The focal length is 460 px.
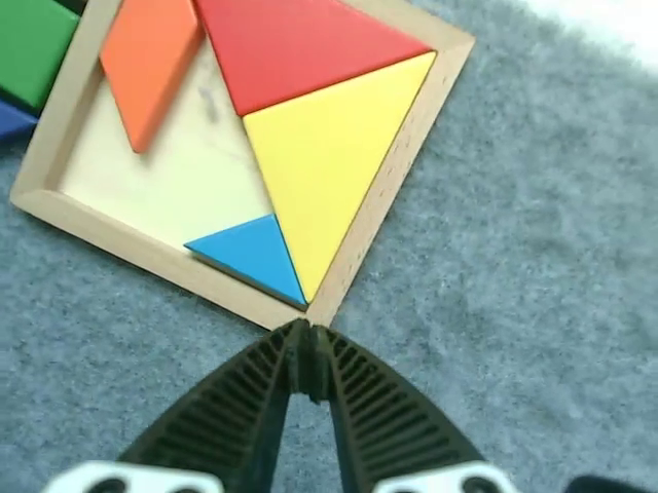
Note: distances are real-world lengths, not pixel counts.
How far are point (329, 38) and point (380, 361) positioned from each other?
10.2 centimetres

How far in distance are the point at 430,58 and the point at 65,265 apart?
14.5 cm

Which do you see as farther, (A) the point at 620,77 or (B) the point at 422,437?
(A) the point at 620,77

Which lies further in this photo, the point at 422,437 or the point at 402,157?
the point at 402,157

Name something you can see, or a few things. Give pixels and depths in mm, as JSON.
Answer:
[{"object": "yellow triangle", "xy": [323, 154], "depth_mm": 152}, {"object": "dark blue triangle", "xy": [9, 117], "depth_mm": 152}, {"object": "red triangle", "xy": [297, 46], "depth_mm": 148}, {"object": "green square", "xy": [31, 46], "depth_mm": 148}]

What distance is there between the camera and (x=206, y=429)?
8.5 centimetres

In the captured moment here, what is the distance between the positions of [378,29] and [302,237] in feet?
0.233

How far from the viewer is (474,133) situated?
0.159m

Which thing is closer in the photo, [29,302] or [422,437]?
[422,437]

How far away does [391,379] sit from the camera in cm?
10.1

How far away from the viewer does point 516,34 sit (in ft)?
0.510

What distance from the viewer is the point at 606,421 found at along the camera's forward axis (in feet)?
0.558

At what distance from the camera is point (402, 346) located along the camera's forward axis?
0.168 metres

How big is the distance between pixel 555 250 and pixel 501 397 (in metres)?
0.057

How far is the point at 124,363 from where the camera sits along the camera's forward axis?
17.0 centimetres

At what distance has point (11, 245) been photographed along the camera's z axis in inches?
6.52

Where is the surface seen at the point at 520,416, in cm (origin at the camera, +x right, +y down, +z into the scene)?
(6.5, 6.2, 17.0)

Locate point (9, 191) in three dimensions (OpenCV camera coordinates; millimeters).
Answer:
(-117, -20, 163)
